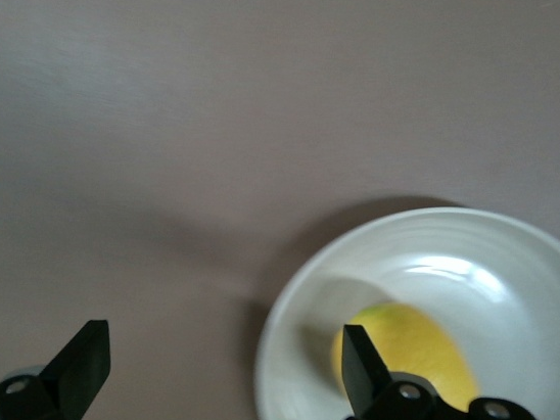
* **forward gap from the fingertips along the approach axis to the lemon:** 0.02 m
* **tool-frame planar end effector move to the cream plate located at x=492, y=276:** 0.15 m right, 0.01 m up
* **L/R of the lemon w.r.t. gripper:** right
* **the cream plate forward distance from tips along the approach axis:** 0.06 m
